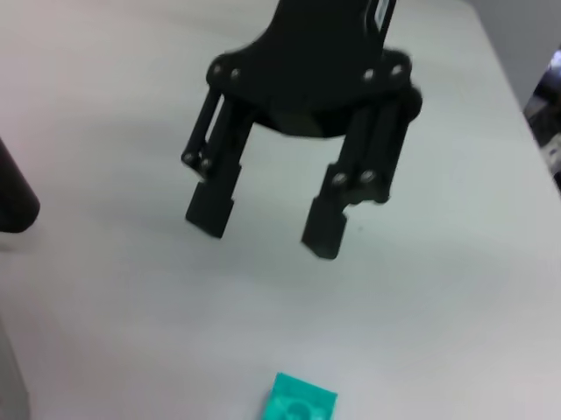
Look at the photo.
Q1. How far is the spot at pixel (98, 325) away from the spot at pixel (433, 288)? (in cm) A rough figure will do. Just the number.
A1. 20

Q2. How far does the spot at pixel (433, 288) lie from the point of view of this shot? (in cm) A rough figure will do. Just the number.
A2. 33

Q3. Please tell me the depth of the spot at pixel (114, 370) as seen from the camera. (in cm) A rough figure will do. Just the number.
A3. 27

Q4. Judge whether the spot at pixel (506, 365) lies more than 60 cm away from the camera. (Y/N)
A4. N

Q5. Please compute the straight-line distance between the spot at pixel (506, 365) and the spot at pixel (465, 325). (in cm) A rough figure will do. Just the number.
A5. 3

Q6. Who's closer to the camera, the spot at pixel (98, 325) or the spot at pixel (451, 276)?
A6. spot at pixel (98, 325)

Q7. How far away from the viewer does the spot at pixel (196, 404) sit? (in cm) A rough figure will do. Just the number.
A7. 26

